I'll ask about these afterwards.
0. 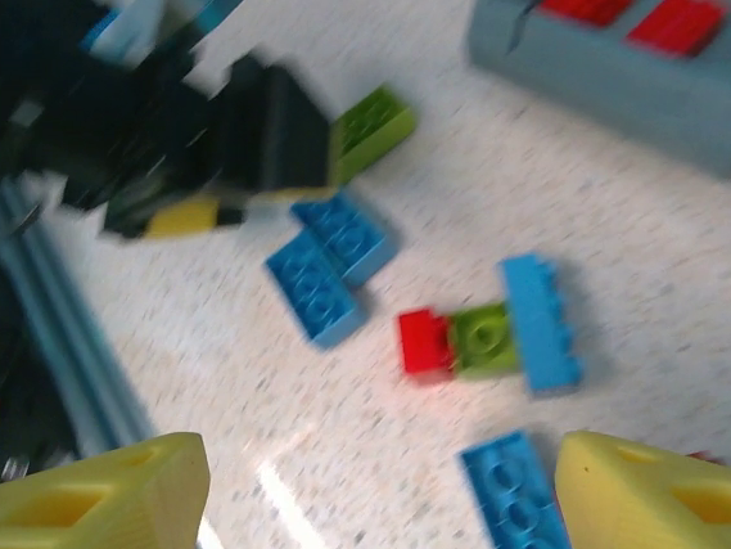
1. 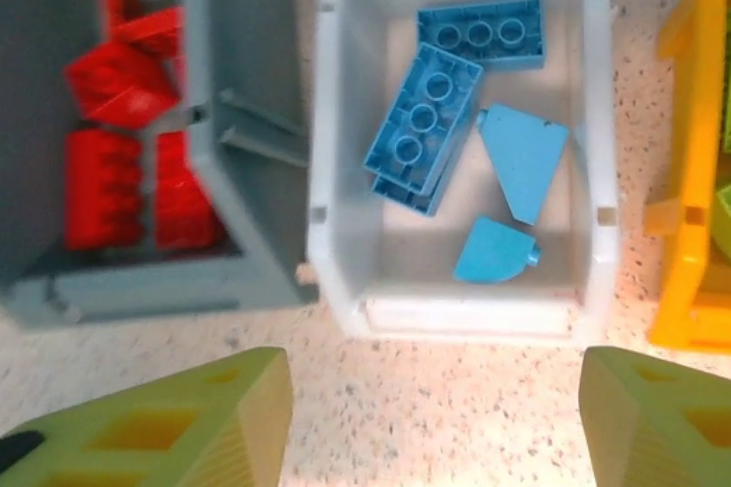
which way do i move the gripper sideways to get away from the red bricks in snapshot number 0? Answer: left
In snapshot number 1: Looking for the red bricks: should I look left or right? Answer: left
